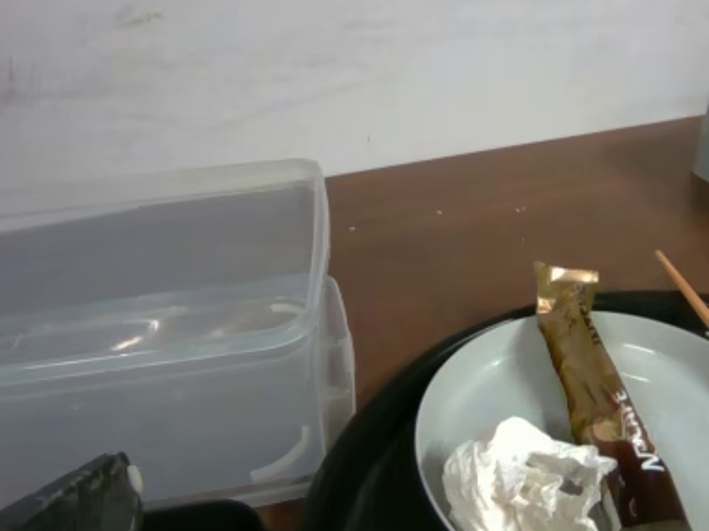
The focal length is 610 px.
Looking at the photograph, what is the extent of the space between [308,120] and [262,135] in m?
0.05

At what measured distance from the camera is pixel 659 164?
0.58m

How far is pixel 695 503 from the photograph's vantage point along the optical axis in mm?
259

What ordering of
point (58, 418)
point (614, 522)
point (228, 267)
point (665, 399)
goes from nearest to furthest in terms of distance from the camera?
1. point (614, 522)
2. point (58, 418)
3. point (665, 399)
4. point (228, 267)

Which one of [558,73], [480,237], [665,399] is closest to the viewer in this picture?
[665,399]

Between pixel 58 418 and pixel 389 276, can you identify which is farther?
pixel 389 276

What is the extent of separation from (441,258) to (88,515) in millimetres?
412

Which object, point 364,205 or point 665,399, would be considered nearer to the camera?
point 665,399

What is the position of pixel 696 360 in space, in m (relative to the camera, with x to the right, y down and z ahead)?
(0.192, 0.054, 0.316)

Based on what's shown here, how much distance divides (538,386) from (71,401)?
23.0cm

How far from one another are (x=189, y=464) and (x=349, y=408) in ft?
0.31

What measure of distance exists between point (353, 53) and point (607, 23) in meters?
0.28

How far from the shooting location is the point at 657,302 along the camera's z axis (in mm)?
362

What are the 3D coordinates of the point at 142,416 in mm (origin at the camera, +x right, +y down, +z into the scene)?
(-87, 63, 266)

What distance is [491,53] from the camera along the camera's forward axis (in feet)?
2.00

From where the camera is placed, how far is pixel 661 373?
12.72 inches

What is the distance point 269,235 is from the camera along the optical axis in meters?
0.42

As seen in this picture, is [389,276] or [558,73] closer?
[389,276]

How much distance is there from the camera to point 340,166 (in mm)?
643

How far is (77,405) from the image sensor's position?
26.0 cm

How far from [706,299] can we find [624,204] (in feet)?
0.59

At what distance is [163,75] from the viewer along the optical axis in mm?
570

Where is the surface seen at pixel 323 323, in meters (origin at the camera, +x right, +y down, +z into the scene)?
(-0.013, 0.027, 0.283)
